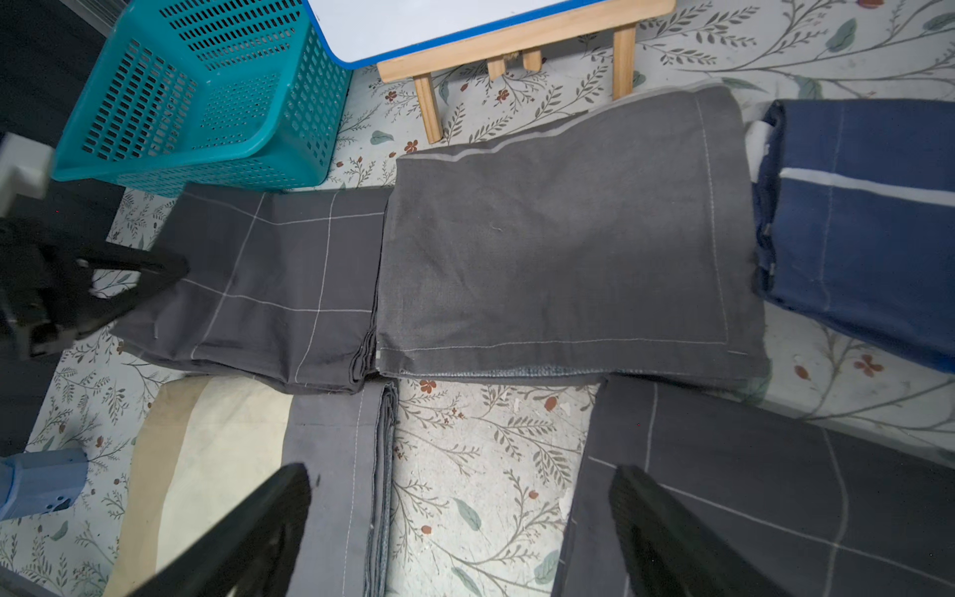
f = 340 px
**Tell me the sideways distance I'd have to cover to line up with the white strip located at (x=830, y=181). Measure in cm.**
Probably 24 cm right.

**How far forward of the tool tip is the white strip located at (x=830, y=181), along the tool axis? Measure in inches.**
Still 7 in.

